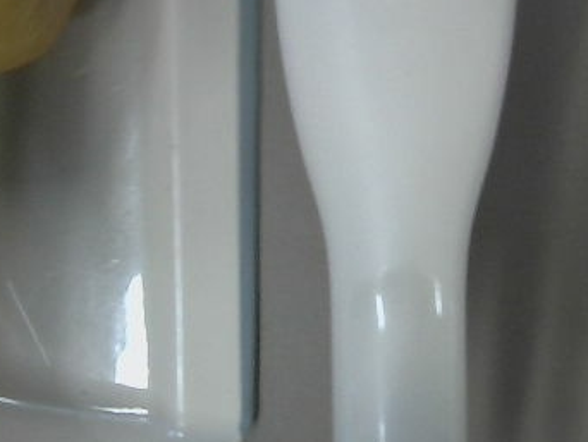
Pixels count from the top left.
(1) Please report the distance between the lens and point x=303, y=360. (in millimetres) Return JSON.
Solution: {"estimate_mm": 235}
(2) please estimate depth for point x=368, y=49
(in millimetres) Return JSON.
Solution: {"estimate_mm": 123}
(3) What's the camera's distance to point x=9, y=12? (in millimetres) Return JSON.
Solution: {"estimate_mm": 184}
(4) Tell me which of point x=238, y=398 and point x=404, y=377 sits nearer to the lens. Return JSON.
Solution: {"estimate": "point x=404, y=377"}
(5) So how far away from us is point x=398, y=210 in this picture? (in millimetres) Return JSON.
Solution: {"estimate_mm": 125}
(6) Camera-to-point x=90, y=61 range? (in millimetres) Return JSON.
Solution: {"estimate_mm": 221}
